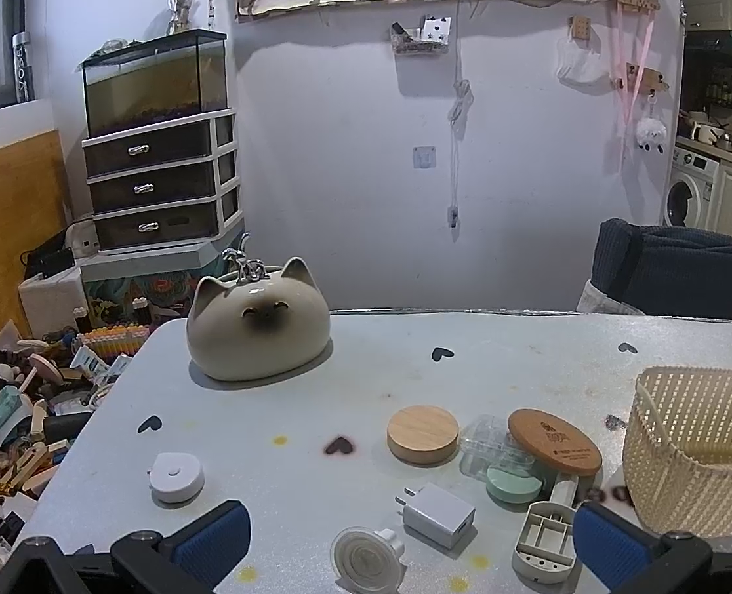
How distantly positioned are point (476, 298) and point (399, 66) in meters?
0.651

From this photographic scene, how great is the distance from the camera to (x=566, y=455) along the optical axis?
37.7 cm

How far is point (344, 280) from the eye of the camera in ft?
4.363

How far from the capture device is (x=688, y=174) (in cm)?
247.4

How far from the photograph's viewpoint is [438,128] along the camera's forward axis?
1148 mm

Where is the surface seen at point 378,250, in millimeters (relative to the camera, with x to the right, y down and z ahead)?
(31, -124, 1290)

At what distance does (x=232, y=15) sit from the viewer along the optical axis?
103.7cm

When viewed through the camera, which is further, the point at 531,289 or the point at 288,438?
the point at 531,289

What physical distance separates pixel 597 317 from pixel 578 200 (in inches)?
24.79

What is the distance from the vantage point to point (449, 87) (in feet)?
3.608

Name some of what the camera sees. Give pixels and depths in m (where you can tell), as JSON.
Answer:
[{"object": "cream woven basket", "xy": [721, 457]}, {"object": "grey plastic holder", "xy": [544, 542], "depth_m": 0.322}, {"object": "white tape measure", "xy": [176, 476], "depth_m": 0.396}, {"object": "ceramic cat-shaped pot", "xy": [258, 329], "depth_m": 0.534}, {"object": "clear plastic box", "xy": [492, 450]}, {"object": "dark chair", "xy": [671, 270], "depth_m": 0.785}]

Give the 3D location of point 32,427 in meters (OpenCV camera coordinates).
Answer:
(-0.645, 0.209, 0.755)

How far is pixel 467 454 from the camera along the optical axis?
1.402ft

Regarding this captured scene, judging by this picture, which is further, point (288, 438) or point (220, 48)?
point (220, 48)

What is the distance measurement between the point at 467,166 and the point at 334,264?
0.430 meters

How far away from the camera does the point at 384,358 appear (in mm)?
588

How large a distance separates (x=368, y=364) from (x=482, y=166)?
0.781 metres

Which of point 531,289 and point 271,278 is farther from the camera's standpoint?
point 531,289
